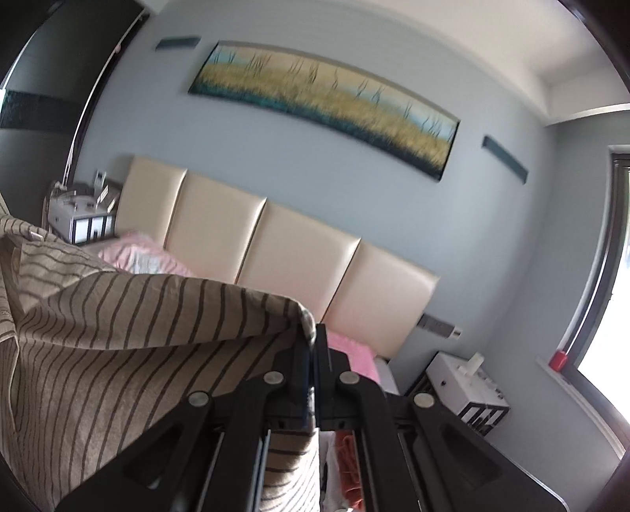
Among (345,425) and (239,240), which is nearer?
(345,425)

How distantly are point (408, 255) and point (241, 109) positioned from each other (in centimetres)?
116.5

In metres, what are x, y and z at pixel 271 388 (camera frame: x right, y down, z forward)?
(-0.013, 0.040, 0.072)

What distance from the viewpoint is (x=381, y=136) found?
1041 millimetres

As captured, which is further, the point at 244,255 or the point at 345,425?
the point at 244,255

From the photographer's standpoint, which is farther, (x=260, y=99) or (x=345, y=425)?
(x=260, y=99)

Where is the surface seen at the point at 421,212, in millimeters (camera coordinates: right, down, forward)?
(561, -274, 1130)

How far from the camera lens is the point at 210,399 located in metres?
0.064

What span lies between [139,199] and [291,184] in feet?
2.930

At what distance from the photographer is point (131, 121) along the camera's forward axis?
107.8 cm

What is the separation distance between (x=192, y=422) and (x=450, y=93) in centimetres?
159.6

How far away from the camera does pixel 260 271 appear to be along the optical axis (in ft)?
3.787

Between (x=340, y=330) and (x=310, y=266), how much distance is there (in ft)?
1.195

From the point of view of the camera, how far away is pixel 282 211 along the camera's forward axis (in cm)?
109.0

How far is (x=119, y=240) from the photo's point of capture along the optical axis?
0.981 m

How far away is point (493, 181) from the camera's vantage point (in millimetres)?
1060

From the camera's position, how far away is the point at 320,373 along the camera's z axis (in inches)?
3.27

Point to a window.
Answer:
(606, 315)
